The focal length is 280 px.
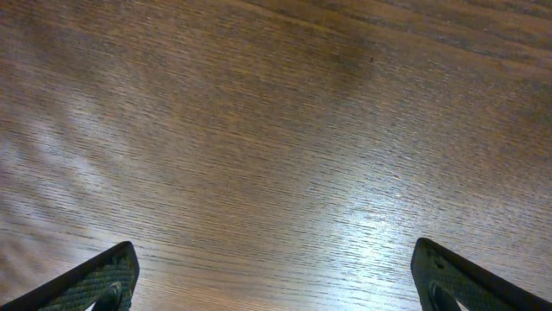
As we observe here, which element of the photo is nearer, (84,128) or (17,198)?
(84,128)

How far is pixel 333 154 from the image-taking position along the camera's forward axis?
0.433 ft

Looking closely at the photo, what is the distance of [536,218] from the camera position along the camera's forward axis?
0.465 feet

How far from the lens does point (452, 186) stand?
13.6 centimetres

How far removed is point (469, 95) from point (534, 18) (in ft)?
0.101

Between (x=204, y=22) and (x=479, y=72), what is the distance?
0.109 metres

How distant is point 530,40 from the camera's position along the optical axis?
10.2cm

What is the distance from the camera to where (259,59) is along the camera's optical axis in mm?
113

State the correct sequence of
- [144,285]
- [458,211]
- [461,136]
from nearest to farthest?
[461,136]
[458,211]
[144,285]

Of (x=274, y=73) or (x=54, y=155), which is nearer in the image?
(x=274, y=73)

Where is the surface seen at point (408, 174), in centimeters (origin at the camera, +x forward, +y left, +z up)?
(13.4, -6.3, -0.9)

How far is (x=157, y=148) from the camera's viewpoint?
0.137m

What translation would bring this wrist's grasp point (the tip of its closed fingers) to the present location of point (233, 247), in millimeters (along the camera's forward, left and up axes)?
(73, 25, -21)

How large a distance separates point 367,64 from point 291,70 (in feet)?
0.100

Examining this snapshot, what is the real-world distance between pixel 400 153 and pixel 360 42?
5.4 centimetres

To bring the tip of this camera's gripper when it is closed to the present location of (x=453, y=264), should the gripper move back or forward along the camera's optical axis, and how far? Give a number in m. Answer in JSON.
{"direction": "back", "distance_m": 0.021}

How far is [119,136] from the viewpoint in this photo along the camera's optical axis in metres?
0.136

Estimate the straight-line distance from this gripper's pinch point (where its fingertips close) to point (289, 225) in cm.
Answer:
6.1

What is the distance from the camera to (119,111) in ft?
0.423

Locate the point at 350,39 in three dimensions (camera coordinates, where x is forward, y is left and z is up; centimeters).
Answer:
(10.7, -2.8, 4.5)

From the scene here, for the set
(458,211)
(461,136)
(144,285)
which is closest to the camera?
(461,136)

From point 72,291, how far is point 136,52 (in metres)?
0.090

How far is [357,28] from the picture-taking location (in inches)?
4.12

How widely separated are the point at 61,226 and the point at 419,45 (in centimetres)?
21.5

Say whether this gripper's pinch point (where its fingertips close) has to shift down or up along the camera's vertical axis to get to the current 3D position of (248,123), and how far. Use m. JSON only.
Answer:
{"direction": "up", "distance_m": 0.048}

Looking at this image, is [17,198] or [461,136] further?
[17,198]

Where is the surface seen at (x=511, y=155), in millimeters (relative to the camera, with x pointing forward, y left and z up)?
(126, -106, 0)
